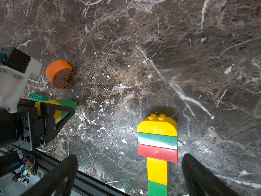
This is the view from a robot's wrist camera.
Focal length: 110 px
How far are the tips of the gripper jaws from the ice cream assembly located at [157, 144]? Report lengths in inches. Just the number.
4
